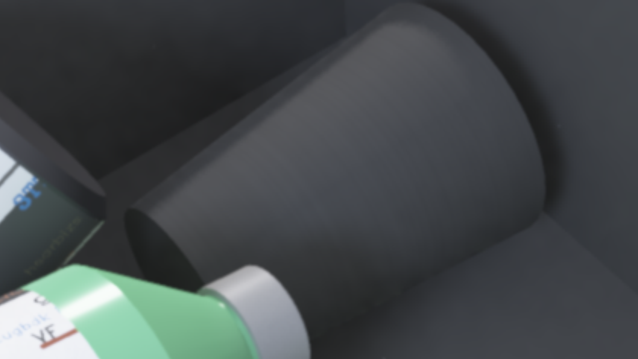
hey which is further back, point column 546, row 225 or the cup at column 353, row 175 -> point column 546, row 225
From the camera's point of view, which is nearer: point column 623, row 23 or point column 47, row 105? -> point column 623, row 23
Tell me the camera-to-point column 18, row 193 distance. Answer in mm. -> approx. 341 millimetres
